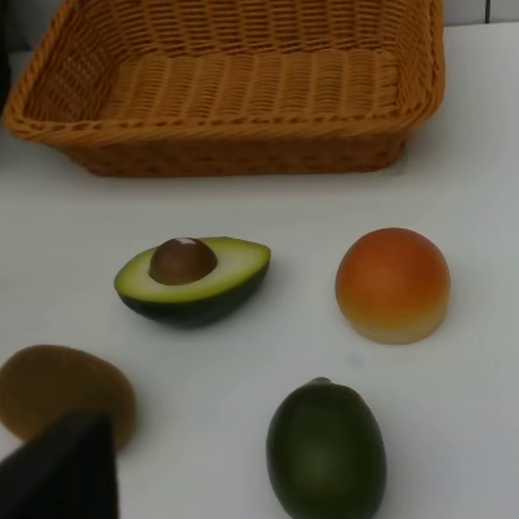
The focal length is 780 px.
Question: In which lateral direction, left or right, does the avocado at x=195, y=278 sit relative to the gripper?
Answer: left

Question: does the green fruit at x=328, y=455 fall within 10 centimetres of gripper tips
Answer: no

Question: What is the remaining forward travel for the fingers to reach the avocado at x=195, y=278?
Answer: about 12.2 inches

